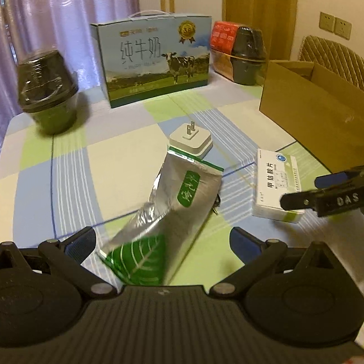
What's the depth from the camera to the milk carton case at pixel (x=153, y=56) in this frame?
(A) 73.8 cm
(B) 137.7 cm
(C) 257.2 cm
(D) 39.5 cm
D
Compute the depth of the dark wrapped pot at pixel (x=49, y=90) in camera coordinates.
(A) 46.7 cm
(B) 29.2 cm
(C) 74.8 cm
B
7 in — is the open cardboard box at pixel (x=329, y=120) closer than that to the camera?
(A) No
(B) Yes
A
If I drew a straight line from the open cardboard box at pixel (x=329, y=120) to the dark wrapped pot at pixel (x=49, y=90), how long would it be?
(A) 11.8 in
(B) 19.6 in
B
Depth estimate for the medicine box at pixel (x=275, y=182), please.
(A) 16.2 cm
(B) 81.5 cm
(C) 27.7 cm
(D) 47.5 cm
C
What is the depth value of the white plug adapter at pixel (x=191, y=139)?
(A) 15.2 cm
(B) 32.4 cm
B
